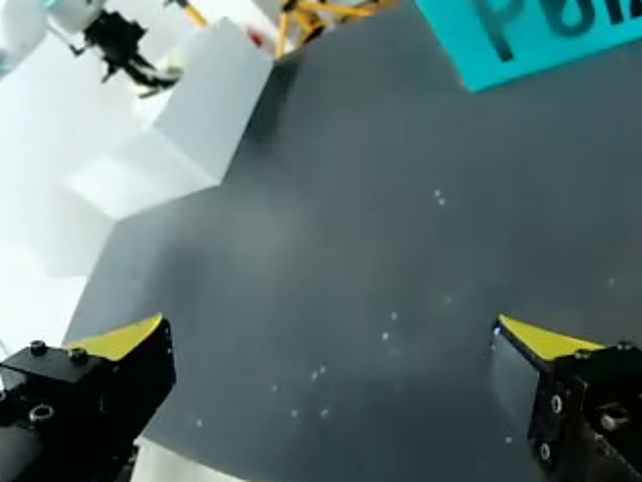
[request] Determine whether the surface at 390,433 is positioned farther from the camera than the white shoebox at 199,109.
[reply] no
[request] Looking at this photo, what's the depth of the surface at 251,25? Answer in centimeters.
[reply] Estimated at 229.3 cm.
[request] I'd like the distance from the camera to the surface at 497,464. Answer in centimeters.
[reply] About 23.3 cm.
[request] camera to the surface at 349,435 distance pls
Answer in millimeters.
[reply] Its depth is about 310 mm.
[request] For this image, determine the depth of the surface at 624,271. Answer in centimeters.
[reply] Its depth is about 23.7 cm.
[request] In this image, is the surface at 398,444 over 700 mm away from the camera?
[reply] no
